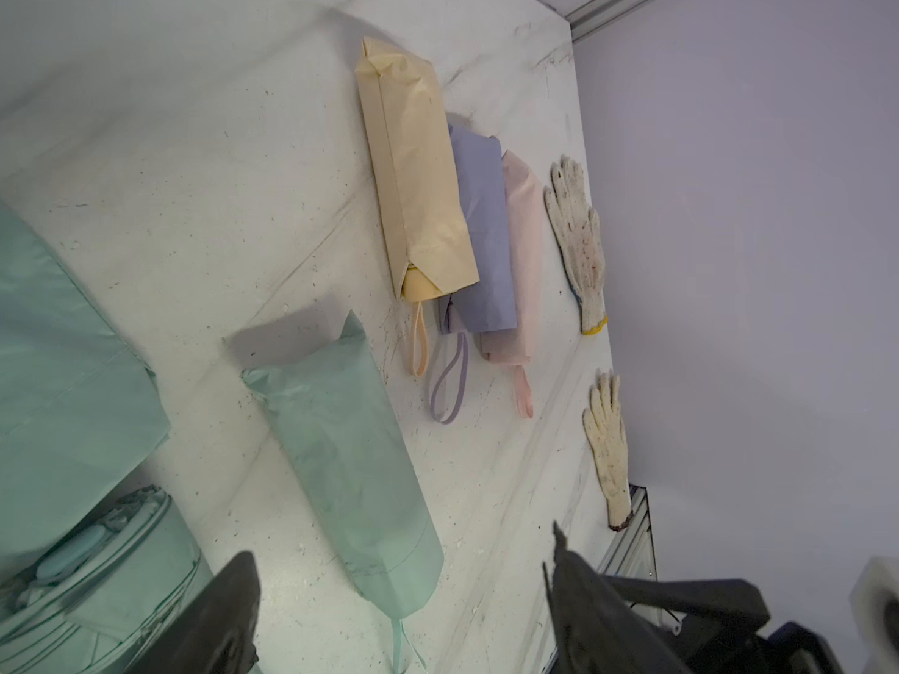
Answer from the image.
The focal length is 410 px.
Vertical misalignment, gripper frame, to the fabric at (66, 630): how much and which way?
=> 2.5 inches down
How much do the fingers need to go left or right to get in line with the fabric at (66, 630)?
=> 4.8 inches to the left
Say the depth of the fabric at (66, 630).
=> 5.7 inches
